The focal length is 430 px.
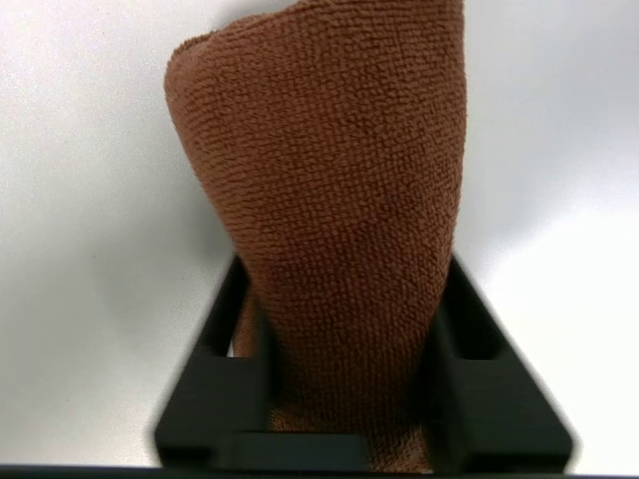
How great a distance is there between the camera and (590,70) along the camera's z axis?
5.89 inches

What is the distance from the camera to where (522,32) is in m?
0.14

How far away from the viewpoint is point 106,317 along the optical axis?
149 millimetres

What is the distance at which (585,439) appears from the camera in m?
0.20

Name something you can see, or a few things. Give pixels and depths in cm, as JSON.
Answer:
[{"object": "towel", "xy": [329, 199], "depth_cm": 8.4}]

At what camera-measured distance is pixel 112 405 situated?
16.0cm

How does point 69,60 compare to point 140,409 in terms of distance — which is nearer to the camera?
point 69,60

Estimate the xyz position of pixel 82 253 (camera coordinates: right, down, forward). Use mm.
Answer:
(-80, 5, 141)

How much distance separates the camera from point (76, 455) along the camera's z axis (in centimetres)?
16.4

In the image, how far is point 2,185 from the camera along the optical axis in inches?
5.14

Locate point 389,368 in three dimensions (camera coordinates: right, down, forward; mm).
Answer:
(15, 28, 93)

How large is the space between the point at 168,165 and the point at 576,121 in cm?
14.1

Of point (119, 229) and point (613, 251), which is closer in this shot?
point (119, 229)

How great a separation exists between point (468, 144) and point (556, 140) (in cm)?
3.3

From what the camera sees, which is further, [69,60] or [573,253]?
[573,253]

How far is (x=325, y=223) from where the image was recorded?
8.6 cm

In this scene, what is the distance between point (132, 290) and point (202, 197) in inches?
1.64

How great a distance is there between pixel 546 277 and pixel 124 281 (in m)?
0.16
